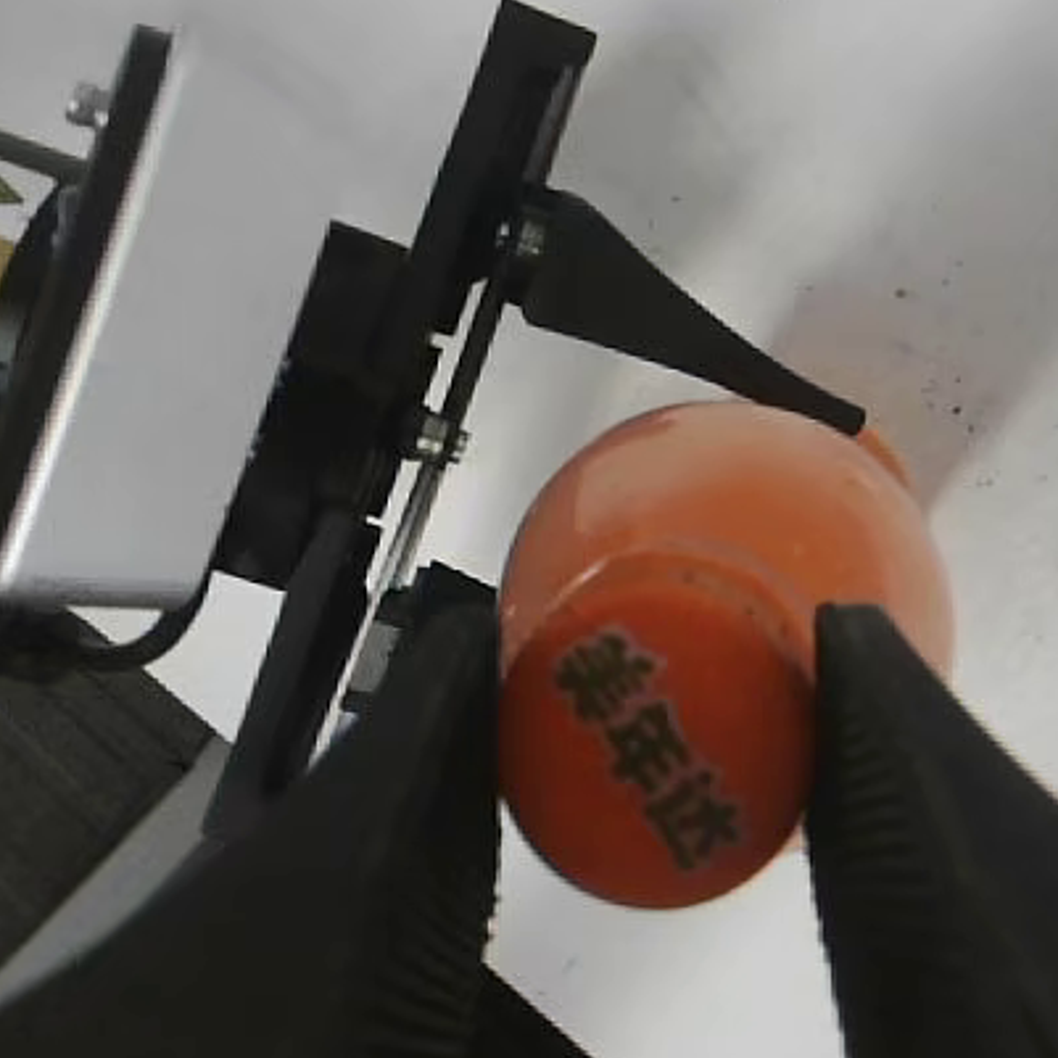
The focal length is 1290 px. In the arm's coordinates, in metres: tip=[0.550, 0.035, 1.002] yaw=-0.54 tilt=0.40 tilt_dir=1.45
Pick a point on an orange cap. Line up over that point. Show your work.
Orange cap: at (663, 750)
Going straight down, the gripper lands at: (661, 711)
Offset right in the picture ≈ 0.001 m
Offset up in the picture ≈ -0.002 m
Picture right, in the arm's axes = (cos(yaw), sin(yaw)) = (cos(-0.54), sin(-0.54)) = (0.858, -0.514)
Picture up, in the arm's axes = (-sin(yaw), cos(yaw)) = (0.514, 0.858)
Move = offset right * picture right + offset up * picture up = 0.001 * (0.858, -0.514) + (-0.002) * (0.514, 0.858) = (0.000, -0.002) m
Target = tip + move = (0.550, 0.035) + (0.000, -0.002) = (0.550, 0.033) m
Length of the move = sqrt(0.000^2 + (-0.002)^2) = 0.002 m
Lined up already (within 0.02 m)? 0.002 < 0.02, so yes
